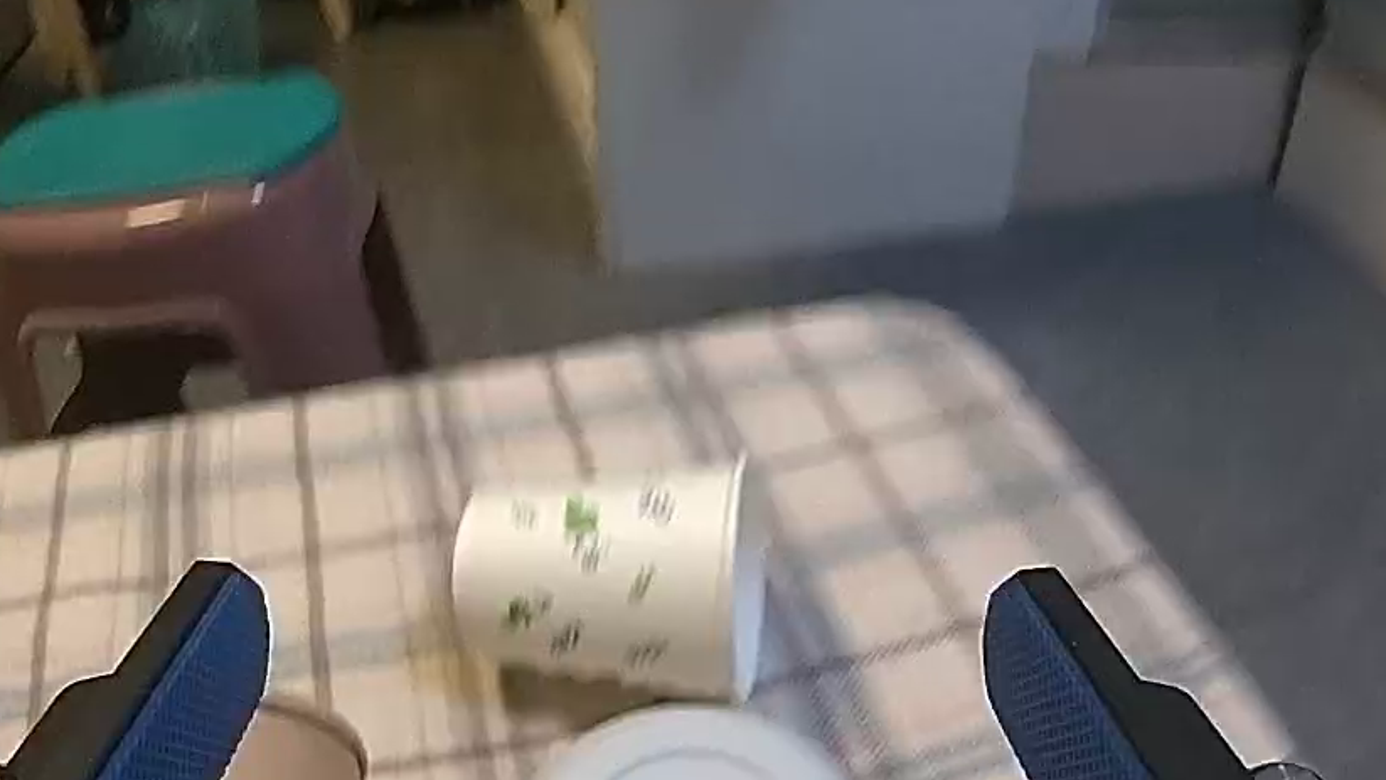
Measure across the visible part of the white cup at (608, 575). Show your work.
Real size ≈ 5.6 cm
Endpoints: (608, 479), (608, 676)
Apparent size = 676 - 479 = 197 px
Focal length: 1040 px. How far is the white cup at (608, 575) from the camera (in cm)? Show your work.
Depth = focal length · real size / apparent size = 1040 · 5.6 / 197 = 29.6 cm
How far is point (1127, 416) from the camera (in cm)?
114.6
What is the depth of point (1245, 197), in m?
1.567
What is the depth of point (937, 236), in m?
1.485
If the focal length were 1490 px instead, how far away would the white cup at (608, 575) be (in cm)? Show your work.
Depth = focal length · real size / apparent size = 1490 · 5.6 / 197 = 42.4 cm
